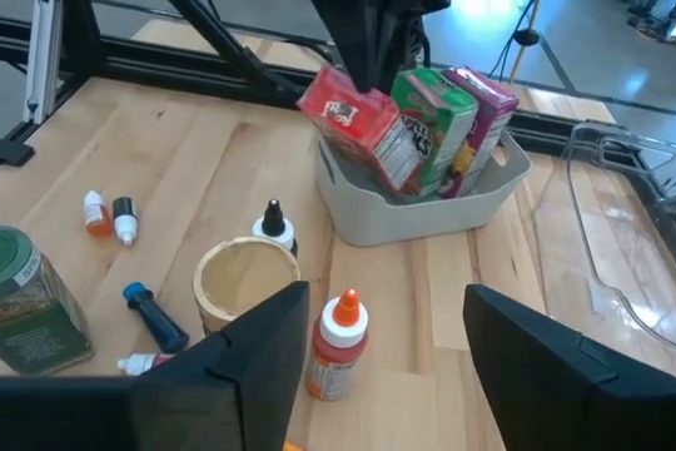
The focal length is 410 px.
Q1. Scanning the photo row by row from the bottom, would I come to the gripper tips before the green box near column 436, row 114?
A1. Yes.

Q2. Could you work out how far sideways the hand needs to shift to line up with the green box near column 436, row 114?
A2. Right: 5.9 cm.

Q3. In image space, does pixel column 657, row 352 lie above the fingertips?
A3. No.

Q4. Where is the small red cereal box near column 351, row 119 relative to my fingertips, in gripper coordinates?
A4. Left: 1.6 cm; up: 2.3 cm; forward: 22.9 cm.

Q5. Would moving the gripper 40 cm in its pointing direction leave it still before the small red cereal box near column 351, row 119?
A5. No.

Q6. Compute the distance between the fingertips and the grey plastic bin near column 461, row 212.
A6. 30.9 cm.

